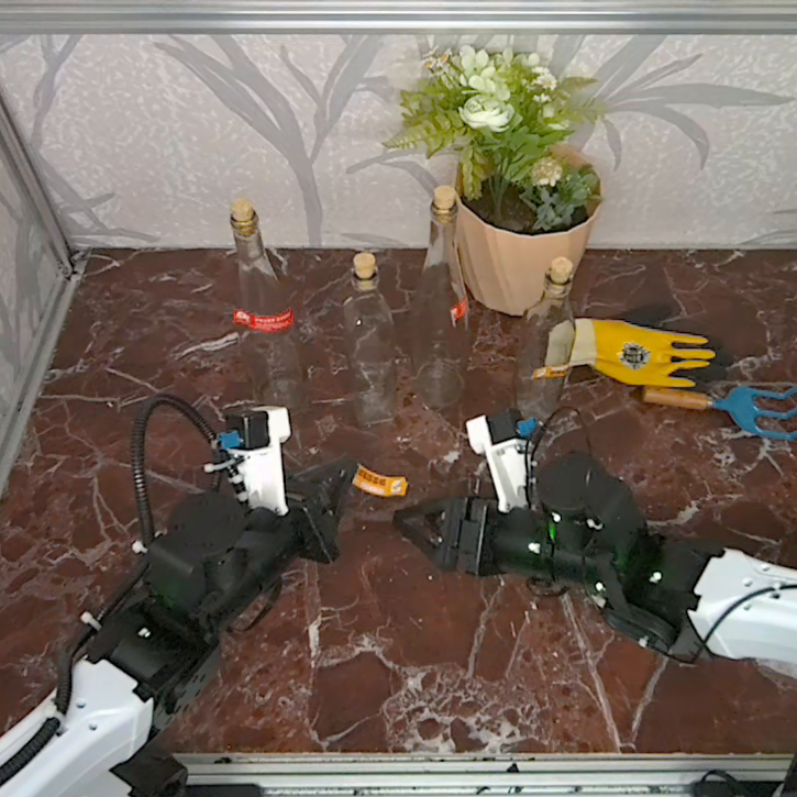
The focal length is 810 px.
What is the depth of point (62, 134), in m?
1.110
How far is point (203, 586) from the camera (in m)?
0.608
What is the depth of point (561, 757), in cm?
80.3
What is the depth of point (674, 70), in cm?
105.1
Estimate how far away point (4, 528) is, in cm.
95.2
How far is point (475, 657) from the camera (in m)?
0.854
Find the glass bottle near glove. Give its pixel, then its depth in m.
(549, 330), 1.075 m
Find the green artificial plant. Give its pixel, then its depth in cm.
(505, 120), 95.8 cm
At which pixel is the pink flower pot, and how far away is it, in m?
(504, 269), 1.065 m
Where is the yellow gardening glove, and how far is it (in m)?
(617, 350), 1.094 m
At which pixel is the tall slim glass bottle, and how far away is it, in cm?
(443, 329), 101.1 cm
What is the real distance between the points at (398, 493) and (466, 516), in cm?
11.7
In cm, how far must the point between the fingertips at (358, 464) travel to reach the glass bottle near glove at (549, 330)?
39.5
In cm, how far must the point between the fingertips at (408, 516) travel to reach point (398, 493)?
3.3
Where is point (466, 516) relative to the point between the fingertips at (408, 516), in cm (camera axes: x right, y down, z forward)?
5.1, -1.8, -7.3
